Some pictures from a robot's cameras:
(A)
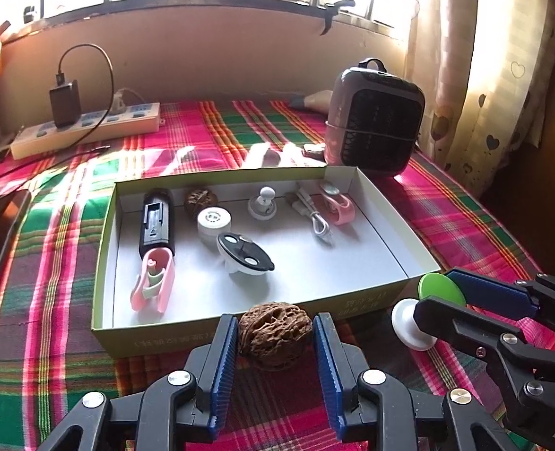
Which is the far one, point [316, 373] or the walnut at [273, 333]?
point [316, 373]
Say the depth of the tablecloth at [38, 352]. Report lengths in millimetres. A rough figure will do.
about 134 mm
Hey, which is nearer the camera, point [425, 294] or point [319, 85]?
point [425, 294]
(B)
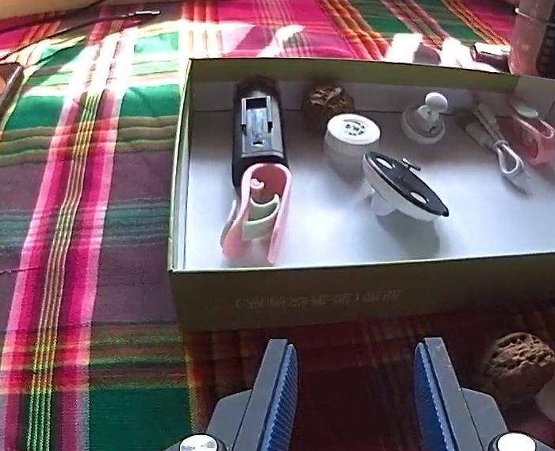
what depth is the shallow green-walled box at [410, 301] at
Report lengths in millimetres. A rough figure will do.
about 175 mm
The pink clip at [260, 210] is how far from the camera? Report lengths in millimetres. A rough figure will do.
about 204 mm
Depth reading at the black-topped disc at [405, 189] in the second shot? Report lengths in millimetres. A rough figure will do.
about 206 mm
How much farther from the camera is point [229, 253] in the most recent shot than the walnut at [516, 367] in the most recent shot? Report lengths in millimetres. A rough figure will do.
about 48 mm
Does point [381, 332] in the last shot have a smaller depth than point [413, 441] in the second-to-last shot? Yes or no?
no
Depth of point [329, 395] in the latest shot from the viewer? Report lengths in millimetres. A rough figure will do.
about 164 mm
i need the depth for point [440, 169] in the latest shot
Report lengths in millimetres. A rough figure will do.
about 251 mm
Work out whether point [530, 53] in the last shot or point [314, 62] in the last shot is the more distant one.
point [530, 53] in the last shot
